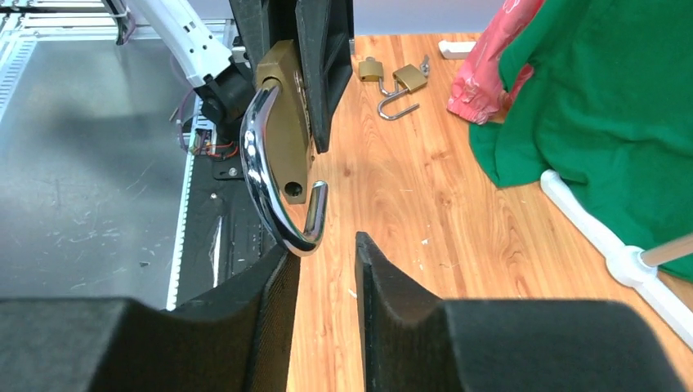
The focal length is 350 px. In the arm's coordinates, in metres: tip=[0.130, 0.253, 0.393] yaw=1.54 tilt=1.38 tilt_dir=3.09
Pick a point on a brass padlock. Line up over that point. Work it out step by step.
Brass padlock: at (289, 138)
Going straight down, the gripper lands at: (315, 342)
Offset right in the picture ≈ -0.019 m
Offset up in the picture ≈ 0.041 m
Picture right, in the arm's axes = (cos(yaw), sin(yaw)) = (cos(1.54), sin(1.54)) = (0.031, 1.000)
Picture up, in the arm's axes = (-sin(yaw), cos(yaw)) = (-1.000, 0.031)
Move = offset right · picture right + offset up · picture up = -0.019 · (0.031, 1.000) + 0.041 · (-1.000, 0.031) = (-0.042, -0.018) m
Target = tip + move = (0.130, 0.253) + (-0.042, -0.018) = (0.088, 0.235) m
Length of the move = √((-0.042)² + (-0.018)²) = 0.046 m
Lined up before the move (within 0.02 m)? 0.046 ≥ 0.02, so no
